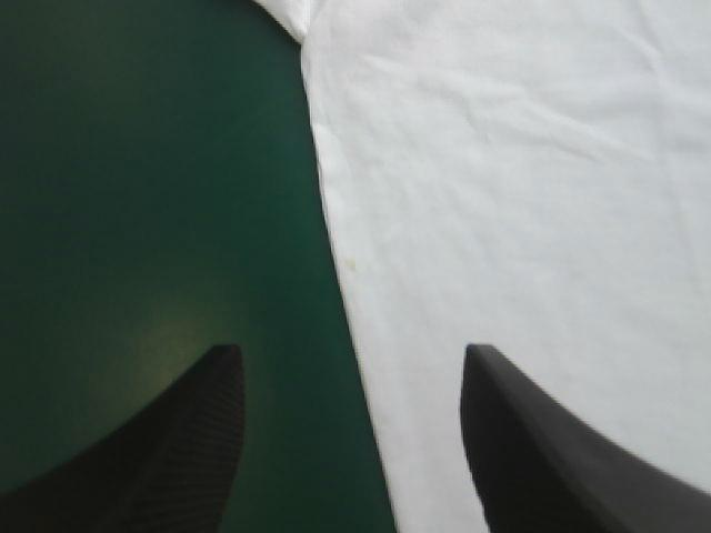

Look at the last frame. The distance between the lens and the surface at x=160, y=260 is 0.253 m.
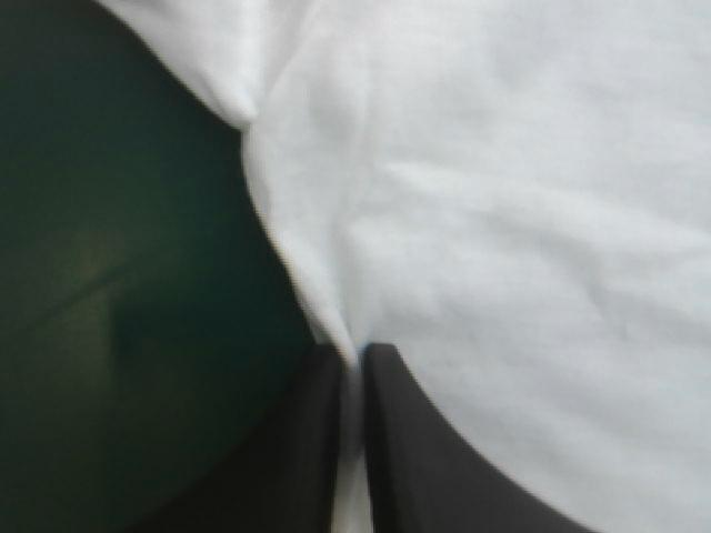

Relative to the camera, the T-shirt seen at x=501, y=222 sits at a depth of 0.117 m.
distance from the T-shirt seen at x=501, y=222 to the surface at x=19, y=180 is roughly 0.097 m
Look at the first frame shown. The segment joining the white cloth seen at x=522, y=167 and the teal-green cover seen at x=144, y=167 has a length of 0.171 m.
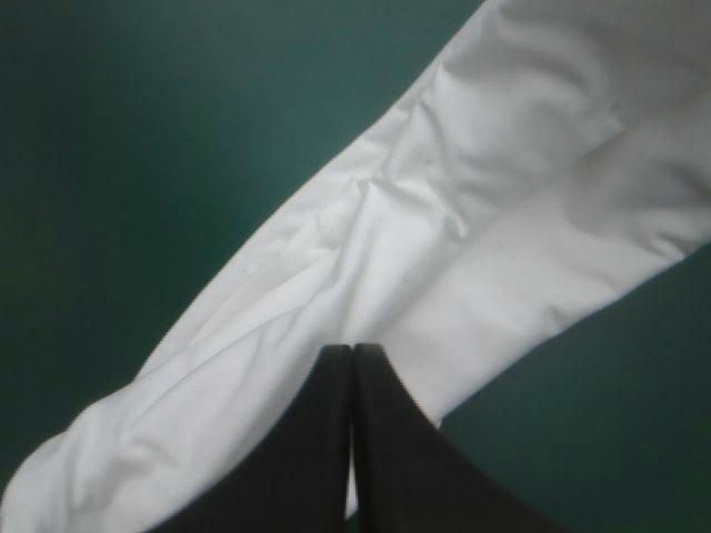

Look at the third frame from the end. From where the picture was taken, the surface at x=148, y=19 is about 0.261 m away.
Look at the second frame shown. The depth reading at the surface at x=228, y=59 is 0.104 m.
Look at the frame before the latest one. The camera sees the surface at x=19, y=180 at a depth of 0.109 m.
